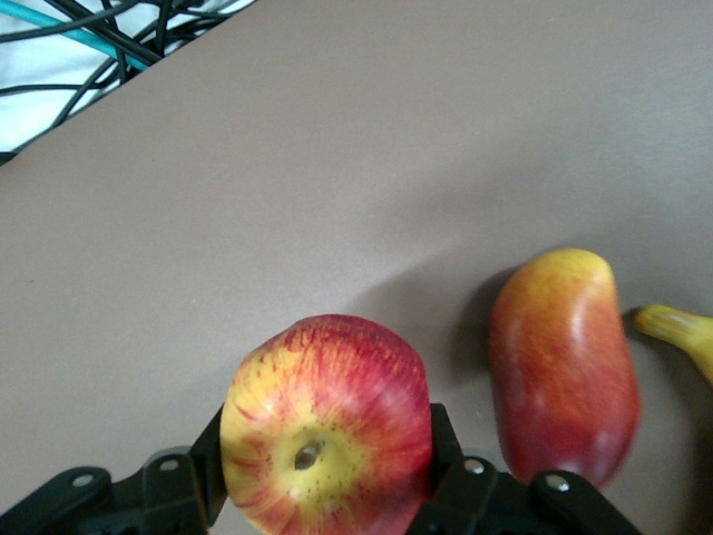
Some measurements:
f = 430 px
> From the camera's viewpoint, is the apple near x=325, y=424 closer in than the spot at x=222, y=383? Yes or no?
Yes.
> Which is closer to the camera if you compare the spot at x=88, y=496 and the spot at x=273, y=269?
spot at x=88, y=496
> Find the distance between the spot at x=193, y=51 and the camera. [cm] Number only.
27
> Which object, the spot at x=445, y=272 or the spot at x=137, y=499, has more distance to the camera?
spot at x=445, y=272
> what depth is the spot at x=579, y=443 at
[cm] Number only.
19
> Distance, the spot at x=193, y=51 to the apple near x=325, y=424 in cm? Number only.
26
